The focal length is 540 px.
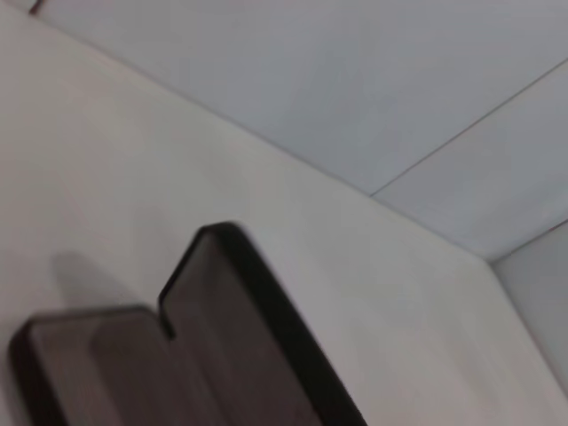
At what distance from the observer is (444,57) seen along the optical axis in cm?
44.5

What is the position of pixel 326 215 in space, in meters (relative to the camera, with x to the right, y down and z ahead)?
(0.043, 0.000, 0.480)

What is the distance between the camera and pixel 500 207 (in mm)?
714

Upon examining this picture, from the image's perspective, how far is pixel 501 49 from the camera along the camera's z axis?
459mm

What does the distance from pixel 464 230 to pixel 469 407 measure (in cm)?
30.5

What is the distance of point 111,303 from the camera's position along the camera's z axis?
0.24 m

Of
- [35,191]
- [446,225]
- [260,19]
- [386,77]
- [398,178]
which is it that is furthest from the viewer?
[446,225]

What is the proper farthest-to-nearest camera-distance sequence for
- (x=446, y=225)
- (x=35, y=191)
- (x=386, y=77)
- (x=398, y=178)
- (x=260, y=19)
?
(x=446, y=225)
(x=398, y=178)
(x=386, y=77)
(x=260, y=19)
(x=35, y=191)

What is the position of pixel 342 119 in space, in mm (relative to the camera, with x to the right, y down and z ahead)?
(55, -83, 468)

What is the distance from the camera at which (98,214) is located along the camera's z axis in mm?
269

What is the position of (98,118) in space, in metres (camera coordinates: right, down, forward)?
(-0.103, -0.056, 0.313)

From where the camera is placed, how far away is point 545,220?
796 mm

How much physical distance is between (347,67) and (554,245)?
55.2cm

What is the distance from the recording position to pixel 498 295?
779 mm

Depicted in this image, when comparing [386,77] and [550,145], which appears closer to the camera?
[386,77]

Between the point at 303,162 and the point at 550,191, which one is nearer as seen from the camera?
the point at 303,162

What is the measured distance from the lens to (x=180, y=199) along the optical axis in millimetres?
327

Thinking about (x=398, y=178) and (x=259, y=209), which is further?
(x=398, y=178)

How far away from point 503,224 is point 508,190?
9.1 centimetres

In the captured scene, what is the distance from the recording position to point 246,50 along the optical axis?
380 millimetres

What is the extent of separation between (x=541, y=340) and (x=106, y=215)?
27.90 inches

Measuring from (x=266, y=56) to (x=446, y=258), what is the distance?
1.347ft

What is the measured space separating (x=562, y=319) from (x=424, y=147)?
0.41 meters
